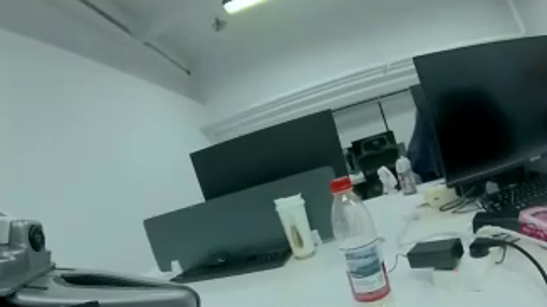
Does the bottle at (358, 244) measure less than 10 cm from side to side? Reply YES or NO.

YES.

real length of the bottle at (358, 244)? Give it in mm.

Roughly 193 mm.

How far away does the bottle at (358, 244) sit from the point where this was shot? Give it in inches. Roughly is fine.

Roughly 14 in.

